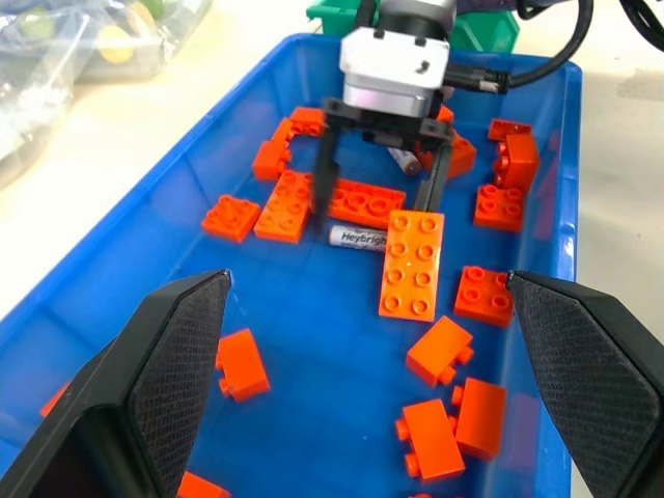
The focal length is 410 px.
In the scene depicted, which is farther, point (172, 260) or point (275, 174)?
point (275, 174)

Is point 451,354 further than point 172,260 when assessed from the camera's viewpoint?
No

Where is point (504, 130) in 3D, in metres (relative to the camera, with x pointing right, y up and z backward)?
(0.133, 0.094, -0.313)

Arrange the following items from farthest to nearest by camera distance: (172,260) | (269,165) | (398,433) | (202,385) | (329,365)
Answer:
(269,165) > (172,260) > (329,365) > (398,433) > (202,385)

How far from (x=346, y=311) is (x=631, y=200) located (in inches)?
8.46

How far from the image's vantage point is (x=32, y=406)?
191 millimetres

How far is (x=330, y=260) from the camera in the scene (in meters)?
0.258

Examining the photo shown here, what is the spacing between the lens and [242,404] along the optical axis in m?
0.207

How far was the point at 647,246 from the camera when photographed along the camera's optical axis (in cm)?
25.3

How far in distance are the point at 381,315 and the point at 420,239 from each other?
0.159 feet

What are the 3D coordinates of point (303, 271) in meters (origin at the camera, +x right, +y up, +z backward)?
(-0.017, -0.012, -0.255)

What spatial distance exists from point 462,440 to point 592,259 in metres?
0.149

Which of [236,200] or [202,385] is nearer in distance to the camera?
[202,385]

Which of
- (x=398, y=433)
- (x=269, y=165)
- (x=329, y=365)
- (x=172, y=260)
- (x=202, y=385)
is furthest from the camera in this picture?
(x=269, y=165)

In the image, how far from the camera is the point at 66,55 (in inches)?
15.31

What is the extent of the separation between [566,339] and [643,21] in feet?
0.895

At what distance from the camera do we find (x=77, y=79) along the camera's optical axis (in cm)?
43.7

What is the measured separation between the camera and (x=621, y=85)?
379mm

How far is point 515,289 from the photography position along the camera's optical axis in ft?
0.328

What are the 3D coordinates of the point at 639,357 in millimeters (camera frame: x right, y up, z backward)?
(47, -16, -62)

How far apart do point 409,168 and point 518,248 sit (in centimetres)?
9.4

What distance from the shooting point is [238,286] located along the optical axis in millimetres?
252

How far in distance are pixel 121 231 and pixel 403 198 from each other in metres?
0.172
